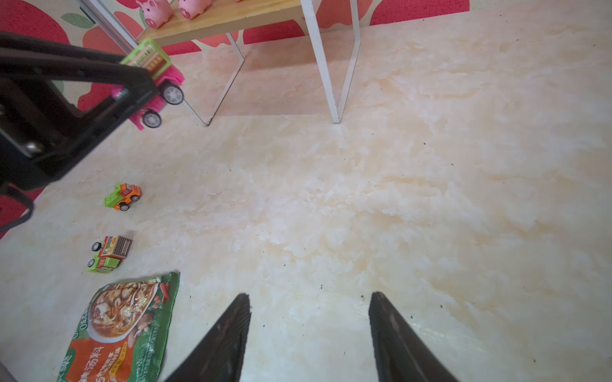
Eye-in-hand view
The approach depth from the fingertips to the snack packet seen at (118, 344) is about 3.6 in.
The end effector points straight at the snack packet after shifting 9.1 in left and 7.8 in down.
